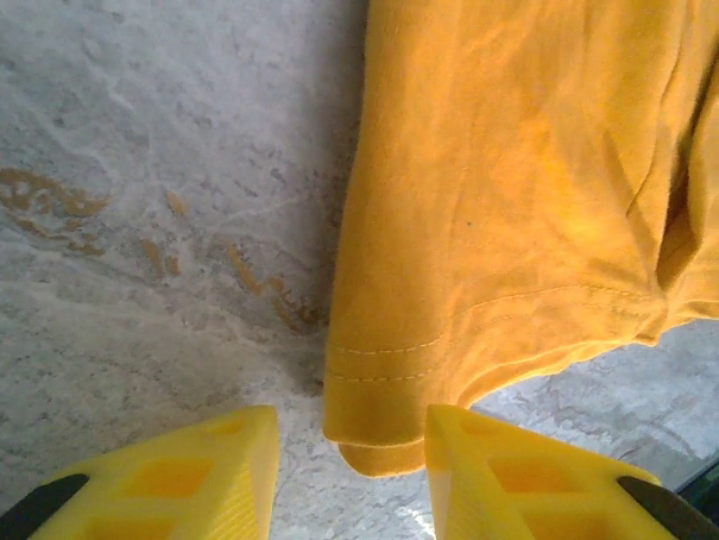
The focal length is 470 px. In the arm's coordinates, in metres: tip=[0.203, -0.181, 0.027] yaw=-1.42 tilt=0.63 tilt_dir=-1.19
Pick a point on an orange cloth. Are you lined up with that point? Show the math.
Orange cloth: pixel (530, 231)
Going straight down, the gripper lands at: (338, 418)
Error right in the picture ~ 0.069 m
Error up in the picture ~ 0.028 m
Picture right, in the arm's axes = (cos(yaw), sin(yaw)) = (cos(-1.42), sin(-1.42)) = (0.150, -0.989)
Picture up, in the arm's axes = (-sin(yaw), cos(yaw)) = (0.989, 0.150)
Move = error right * picture right + error up * picture up = 0.069 * (0.150, -0.989) + 0.028 * (0.989, 0.150) = (0.038, -0.064) m
Target = tip + move = (0.203, -0.181) + (0.038, -0.064) = (0.241, -0.245) m
Distance to move = sqrt(0.038**2 + (-0.064)**2) = 0.074 m
Lined up (within 0.02 m)? 0.074 >= 0.02, so no
